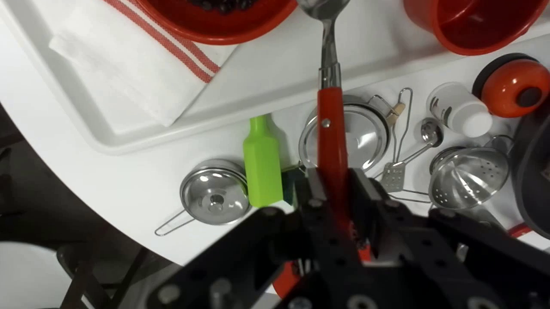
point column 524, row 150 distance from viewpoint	14 in.
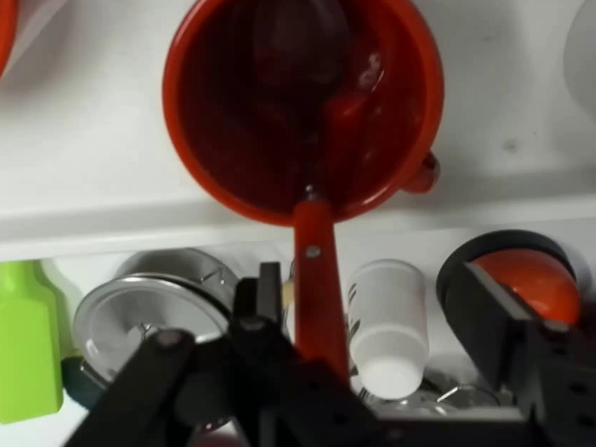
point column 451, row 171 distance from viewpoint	11 in.
